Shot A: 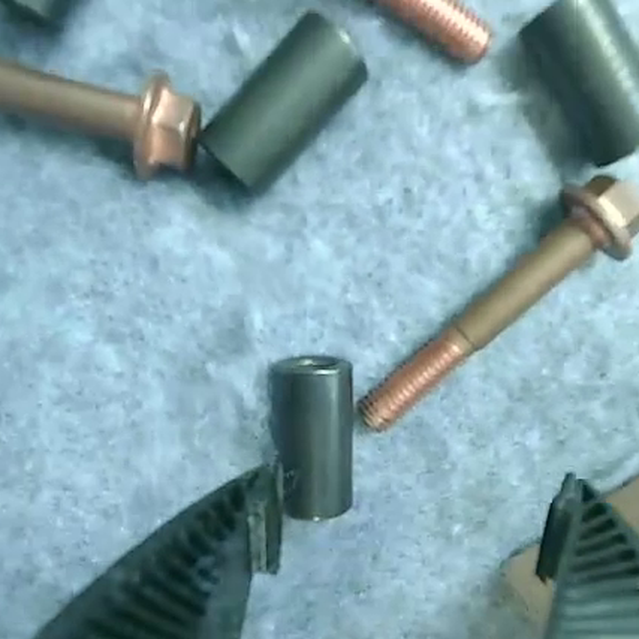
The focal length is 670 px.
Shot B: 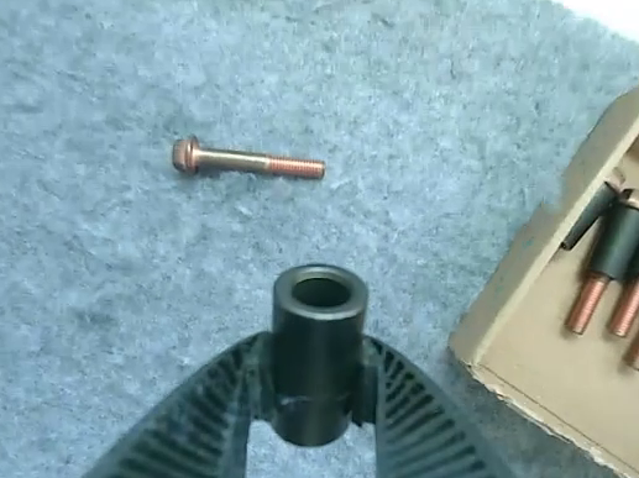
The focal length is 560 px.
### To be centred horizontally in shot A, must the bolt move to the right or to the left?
Left.

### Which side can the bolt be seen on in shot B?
Left.

